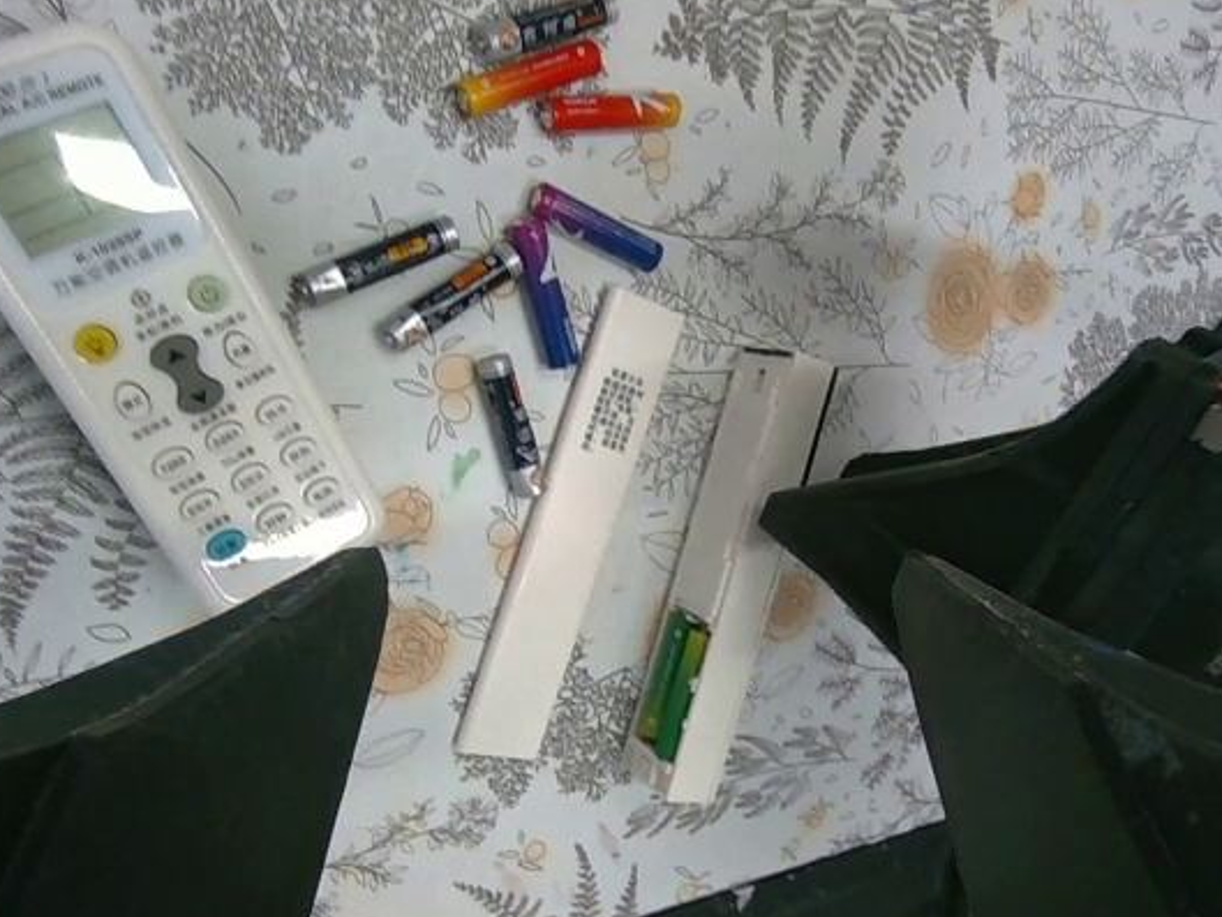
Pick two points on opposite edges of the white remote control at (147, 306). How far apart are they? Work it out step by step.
Physical size: about 4.7 cm
Edges: (40, 365), (238, 257)
Size in the image = sqrt((238 - 40)^2 + (365 - 257)^2) = 226 px
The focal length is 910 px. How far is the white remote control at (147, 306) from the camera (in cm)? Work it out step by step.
Depth = focal length * physical size / size in the image = 910 * 4.7 / 226 = 18.9 cm
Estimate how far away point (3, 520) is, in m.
0.21
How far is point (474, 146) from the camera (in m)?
0.25
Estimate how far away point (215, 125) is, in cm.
21.7
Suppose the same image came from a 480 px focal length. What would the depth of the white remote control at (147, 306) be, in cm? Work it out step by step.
Depth = focal length * physical size / size in the image = 480 * 4.7 / 226 = 10.0 cm
